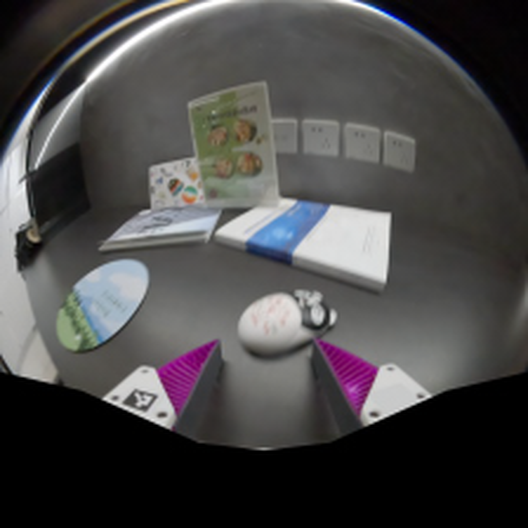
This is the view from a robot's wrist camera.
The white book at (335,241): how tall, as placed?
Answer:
~3 centimeters
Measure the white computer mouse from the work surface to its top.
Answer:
~3 centimeters
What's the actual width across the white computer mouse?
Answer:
~6 centimeters
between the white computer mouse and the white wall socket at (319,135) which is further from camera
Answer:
The white wall socket
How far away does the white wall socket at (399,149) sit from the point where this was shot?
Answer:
~36 centimeters
